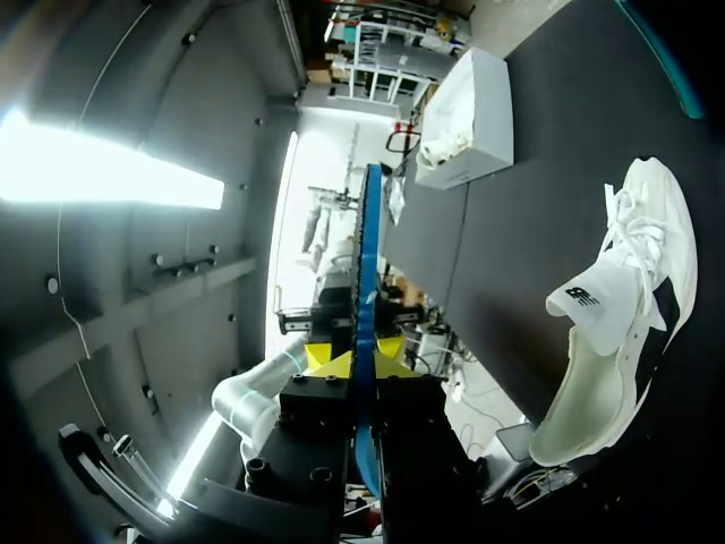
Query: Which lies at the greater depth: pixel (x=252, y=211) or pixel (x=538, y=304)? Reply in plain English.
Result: The farther one is pixel (x=252, y=211).
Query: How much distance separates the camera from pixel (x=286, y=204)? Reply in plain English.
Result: Somewhere near 473 centimetres.
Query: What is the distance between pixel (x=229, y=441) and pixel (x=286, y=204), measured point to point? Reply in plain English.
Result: 460 centimetres or so.
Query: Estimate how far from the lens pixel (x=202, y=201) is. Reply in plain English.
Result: Estimated at 182 centimetres.
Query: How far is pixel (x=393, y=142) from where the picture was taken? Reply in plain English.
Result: 472 centimetres, roughly.
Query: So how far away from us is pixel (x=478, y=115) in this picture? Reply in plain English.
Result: Approximately 35 centimetres.
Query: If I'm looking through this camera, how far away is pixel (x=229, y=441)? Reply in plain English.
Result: About 255 centimetres from the camera.
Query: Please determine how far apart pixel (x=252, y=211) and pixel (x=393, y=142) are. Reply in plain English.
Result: Estimated: 337 centimetres.
